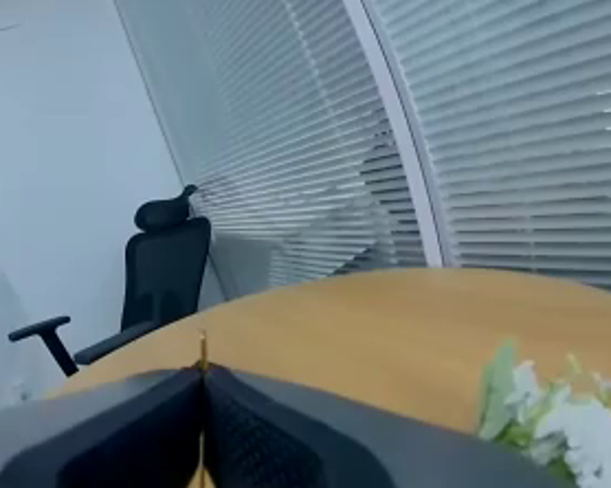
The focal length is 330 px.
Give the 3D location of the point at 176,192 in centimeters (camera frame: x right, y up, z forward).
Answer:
(-56.9, 23.0, 139.6)

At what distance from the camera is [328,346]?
0.50 metres

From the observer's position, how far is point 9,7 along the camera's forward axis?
0.92 metres

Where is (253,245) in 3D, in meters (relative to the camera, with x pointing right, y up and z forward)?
(-0.178, -0.005, 1.167)

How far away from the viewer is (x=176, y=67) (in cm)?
101.6

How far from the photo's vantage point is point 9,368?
1.08 metres

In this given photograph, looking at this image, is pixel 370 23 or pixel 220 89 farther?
pixel 220 89

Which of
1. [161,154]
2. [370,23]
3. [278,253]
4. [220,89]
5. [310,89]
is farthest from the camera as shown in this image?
[161,154]

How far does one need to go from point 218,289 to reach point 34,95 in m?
1.26

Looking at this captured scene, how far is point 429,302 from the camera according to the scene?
53.1cm

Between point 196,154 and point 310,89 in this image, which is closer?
point 310,89

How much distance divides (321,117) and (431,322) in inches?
18.59

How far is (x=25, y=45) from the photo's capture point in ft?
3.24

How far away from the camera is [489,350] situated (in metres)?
0.39

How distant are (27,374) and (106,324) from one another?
46.3cm

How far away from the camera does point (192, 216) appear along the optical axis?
3.893ft

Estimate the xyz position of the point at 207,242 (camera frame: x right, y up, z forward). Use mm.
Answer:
(-324, 0, 1086)

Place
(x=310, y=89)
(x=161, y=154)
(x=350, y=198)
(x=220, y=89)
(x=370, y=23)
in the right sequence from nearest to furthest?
1. (x=370, y=23)
2. (x=310, y=89)
3. (x=350, y=198)
4. (x=220, y=89)
5. (x=161, y=154)

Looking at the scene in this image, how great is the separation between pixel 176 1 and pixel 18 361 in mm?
1642

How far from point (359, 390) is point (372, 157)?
0.45 meters

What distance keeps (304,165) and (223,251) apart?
676 millimetres

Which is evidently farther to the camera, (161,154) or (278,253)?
(161,154)

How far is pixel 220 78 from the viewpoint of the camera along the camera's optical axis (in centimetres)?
88.6
